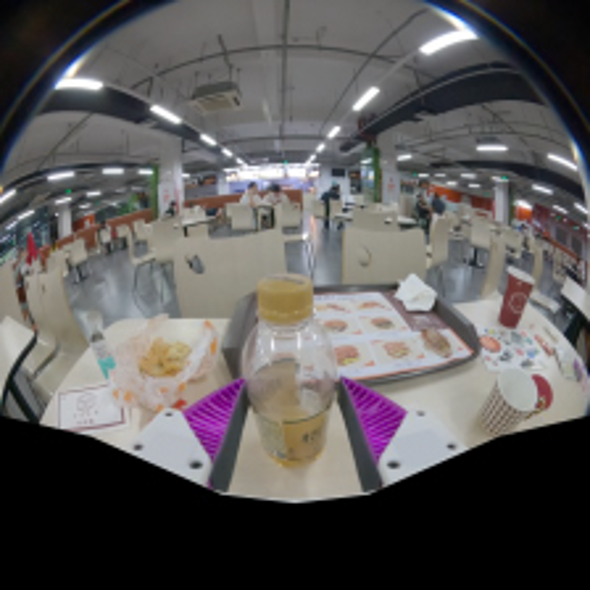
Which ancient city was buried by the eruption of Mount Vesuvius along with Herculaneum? Pompeii
For the bottle seen at column 288, row 383 and pixel column 383, row 225, whose distance to the camera is larger? Pixel column 383, row 225
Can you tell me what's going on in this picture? A gripper with purple ridged fingers is around a clear plastic bottle at a table with a tray, paper cups and food in a wrapper, inside a large dining hall.
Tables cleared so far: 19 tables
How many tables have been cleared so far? 19 tables
Pixel column 111, row 248 to the bottle seen at column 288, row 383, how far? (Unit: centimetres) Round it. Don't use digits. Seven hundred sixty-two centimetres
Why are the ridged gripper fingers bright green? They aren't green; they're purple.
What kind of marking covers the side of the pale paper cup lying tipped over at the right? A dark checkered or dotted pattern
In this picture, how far from the camera is pixel column 375, row 122? (Unit: centimetres) Round it. Don't use digits. Four hundred seventeen centimetres
How far into the scene is pixel column 161, row 367, counting from the camera? (Unit: centimetres) Round it. Don't use digits. Twenty-six centimetres
